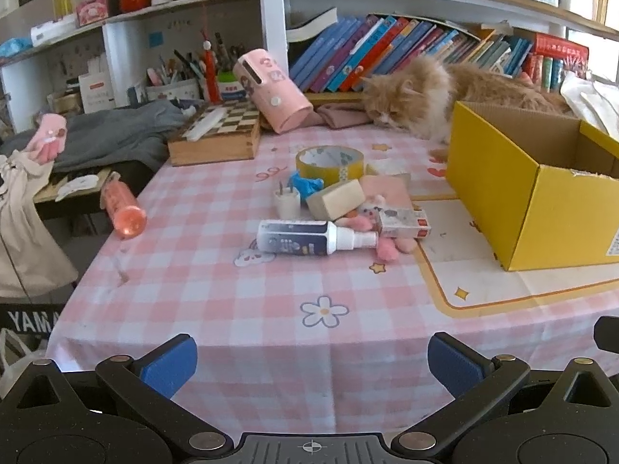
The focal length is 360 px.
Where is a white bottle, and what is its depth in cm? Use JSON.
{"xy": [308, 237], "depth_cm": 33.9}
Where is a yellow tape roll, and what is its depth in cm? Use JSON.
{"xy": [348, 168], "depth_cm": 43.1}
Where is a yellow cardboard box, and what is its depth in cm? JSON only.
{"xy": [553, 192], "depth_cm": 26.8}
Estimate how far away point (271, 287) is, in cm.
32.3
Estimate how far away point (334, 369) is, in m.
0.285
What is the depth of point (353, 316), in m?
0.292
